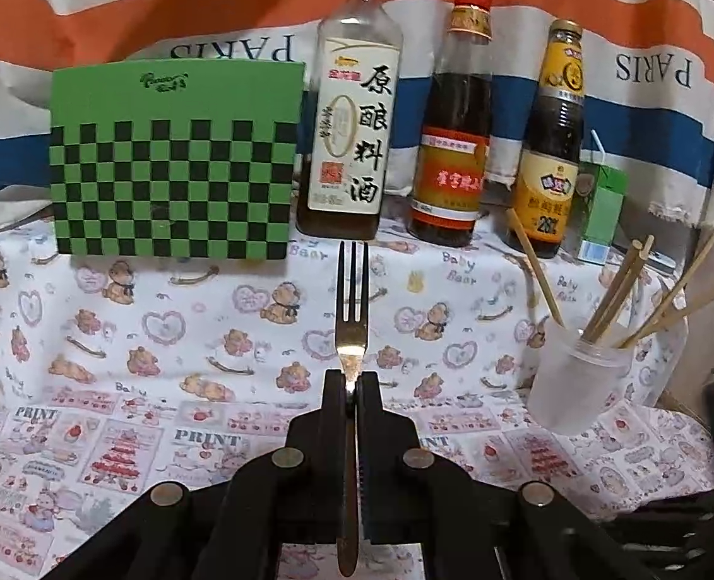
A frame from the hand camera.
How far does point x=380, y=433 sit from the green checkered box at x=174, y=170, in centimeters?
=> Roughly 20.7 cm.
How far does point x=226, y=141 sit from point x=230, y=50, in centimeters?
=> Roughly 17.7 cm.
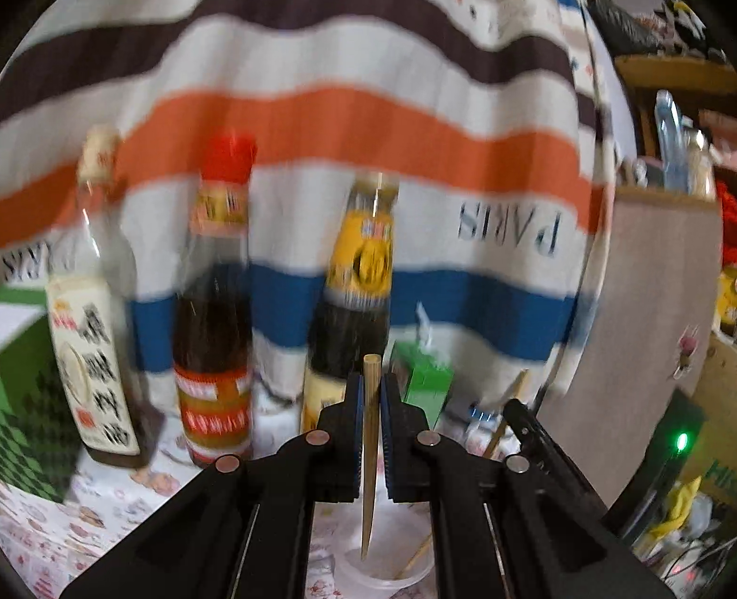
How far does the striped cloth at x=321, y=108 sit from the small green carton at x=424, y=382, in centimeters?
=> Roughly 23.5 cm.
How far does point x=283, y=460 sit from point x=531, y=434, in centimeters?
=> Roughly 12.9 cm.
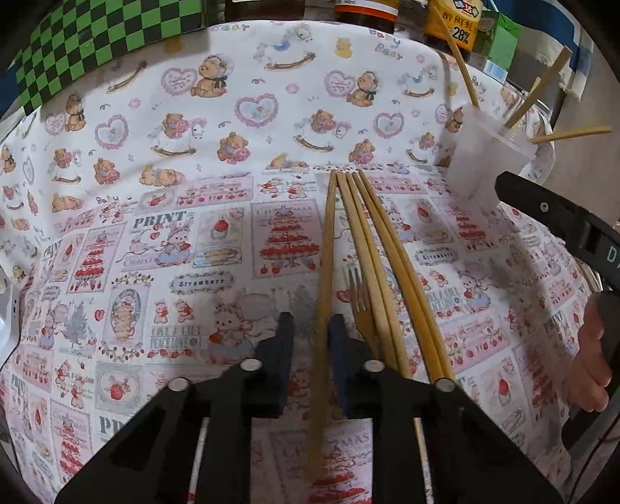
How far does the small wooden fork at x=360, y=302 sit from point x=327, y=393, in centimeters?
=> Roughly 5.9 cm.
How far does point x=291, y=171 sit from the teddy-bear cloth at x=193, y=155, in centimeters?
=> Roughly 9.7 cm.
